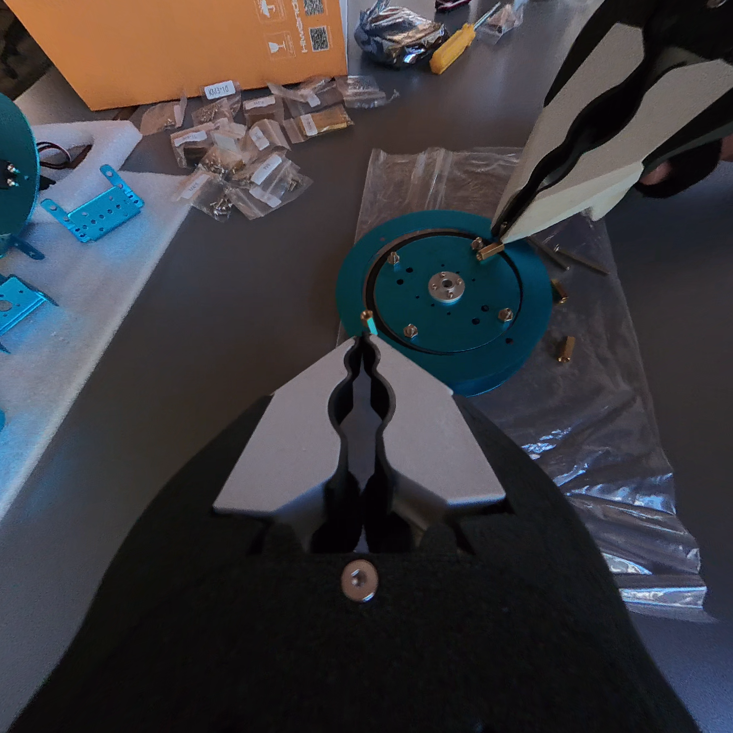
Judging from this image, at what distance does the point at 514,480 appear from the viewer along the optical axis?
0.070m

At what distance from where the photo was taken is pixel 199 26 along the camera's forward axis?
0.917 feet

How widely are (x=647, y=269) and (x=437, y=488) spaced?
228mm

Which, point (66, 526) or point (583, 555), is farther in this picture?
point (66, 526)

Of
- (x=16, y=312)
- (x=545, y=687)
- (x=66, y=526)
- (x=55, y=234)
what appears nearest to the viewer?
(x=545, y=687)

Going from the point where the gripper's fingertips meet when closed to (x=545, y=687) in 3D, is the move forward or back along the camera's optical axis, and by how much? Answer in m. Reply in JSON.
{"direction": "back", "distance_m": 0.113}

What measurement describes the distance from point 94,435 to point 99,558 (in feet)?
0.222

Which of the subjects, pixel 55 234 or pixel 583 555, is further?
pixel 55 234

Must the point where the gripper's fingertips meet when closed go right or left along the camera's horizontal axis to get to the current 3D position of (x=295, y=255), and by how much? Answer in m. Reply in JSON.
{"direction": "left", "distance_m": 0.053}

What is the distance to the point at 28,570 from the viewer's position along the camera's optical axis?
0.155 meters

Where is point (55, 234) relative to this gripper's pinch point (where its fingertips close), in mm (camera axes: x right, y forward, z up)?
(-255, 99, 93)

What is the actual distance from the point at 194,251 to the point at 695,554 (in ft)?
1.124

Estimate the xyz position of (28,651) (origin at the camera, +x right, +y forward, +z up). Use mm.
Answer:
(-155, 141, -131)

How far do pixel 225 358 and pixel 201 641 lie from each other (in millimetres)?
172

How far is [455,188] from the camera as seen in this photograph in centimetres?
24.1

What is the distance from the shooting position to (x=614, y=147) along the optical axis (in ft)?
0.477

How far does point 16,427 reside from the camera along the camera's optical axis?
7.24 inches

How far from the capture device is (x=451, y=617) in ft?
0.150

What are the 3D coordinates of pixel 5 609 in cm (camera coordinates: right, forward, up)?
(-17.5, 14.9, -11.8)

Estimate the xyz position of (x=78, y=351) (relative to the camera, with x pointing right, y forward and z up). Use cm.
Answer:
(-19.0, 20.3, 1.0)

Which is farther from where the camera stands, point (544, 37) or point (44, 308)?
point (544, 37)

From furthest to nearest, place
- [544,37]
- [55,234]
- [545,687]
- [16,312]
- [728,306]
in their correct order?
[544,37] → [55,234] → [16,312] → [728,306] → [545,687]

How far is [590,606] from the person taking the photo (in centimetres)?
5.0

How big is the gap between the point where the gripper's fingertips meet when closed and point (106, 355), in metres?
0.181

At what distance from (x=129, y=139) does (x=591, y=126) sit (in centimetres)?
37.1

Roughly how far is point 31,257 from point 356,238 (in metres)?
0.252

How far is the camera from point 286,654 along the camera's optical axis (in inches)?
1.66
